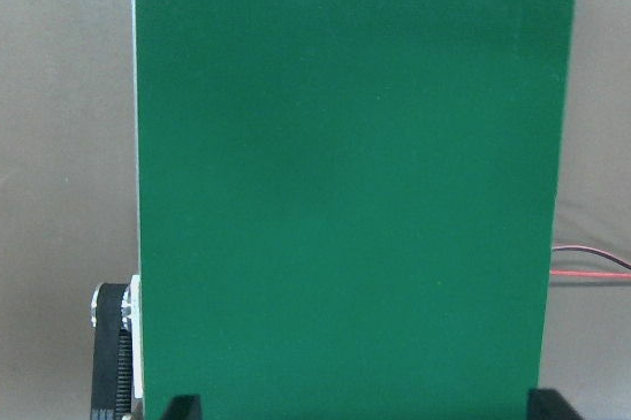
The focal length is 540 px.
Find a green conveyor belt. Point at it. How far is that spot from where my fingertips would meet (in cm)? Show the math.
Where the fingertips would meet: pixel (360, 403), depth ≈ 16.0 cm
Green conveyor belt: pixel (350, 96), depth ≈ 18.4 cm
Forward = object depth - fingertip depth = 18.4 - 16.0 = 2.4 cm
Right of the fingertips ≈ -0.2 cm
Down from the fingertips ≈ -9.7 cm
Straight-line distance = √(forward² + right² + down²) = √(2.4² + (-0.2)² + (-9.7)²) = 10.0 cm
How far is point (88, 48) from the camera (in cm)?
24.4
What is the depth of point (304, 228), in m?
0.190
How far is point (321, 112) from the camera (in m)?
0.184
